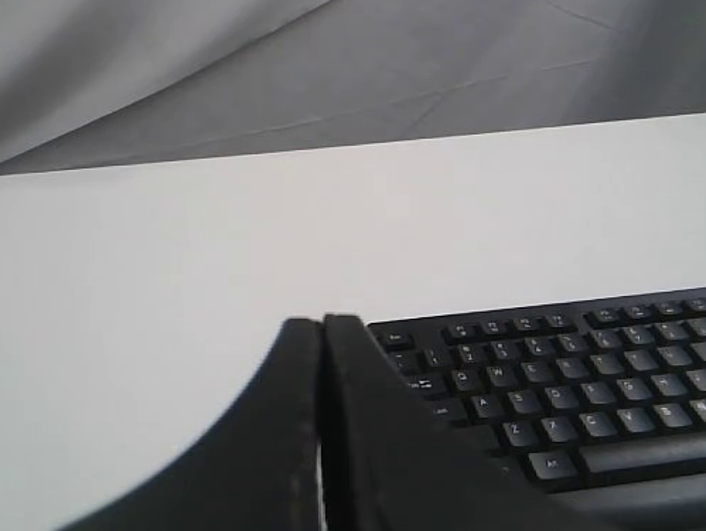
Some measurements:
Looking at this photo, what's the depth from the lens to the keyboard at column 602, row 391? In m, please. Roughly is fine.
Close to 0.36 m.
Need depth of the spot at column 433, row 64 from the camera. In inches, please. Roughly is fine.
That's 39 in.
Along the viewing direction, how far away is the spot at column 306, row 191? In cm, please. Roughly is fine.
Close to 57 cm.
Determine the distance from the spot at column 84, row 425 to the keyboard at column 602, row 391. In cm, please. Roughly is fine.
Straight line: 27 cm.
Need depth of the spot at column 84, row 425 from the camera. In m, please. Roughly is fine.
It's about 0.38 m away.
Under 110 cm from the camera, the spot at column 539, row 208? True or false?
true
